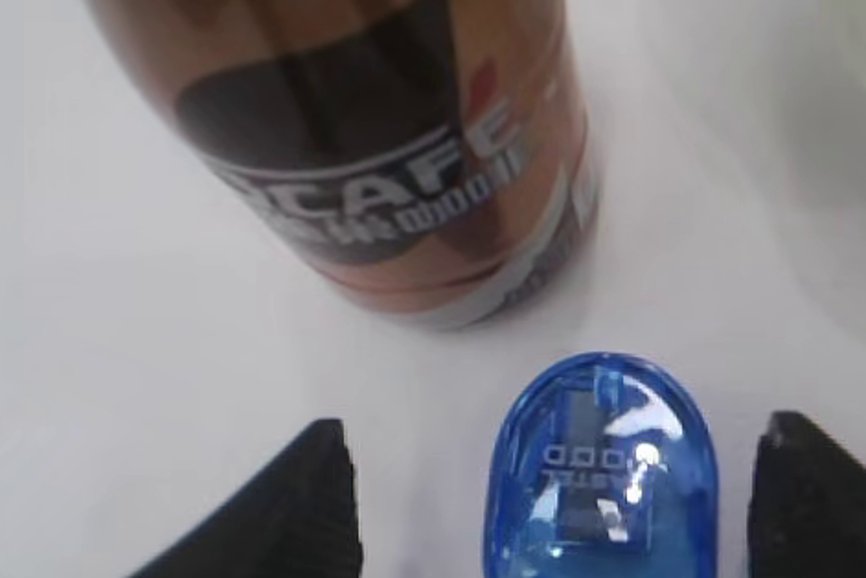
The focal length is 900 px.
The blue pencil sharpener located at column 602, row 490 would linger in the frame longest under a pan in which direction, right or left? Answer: Right
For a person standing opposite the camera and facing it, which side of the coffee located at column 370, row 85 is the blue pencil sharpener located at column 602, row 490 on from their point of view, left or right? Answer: Left
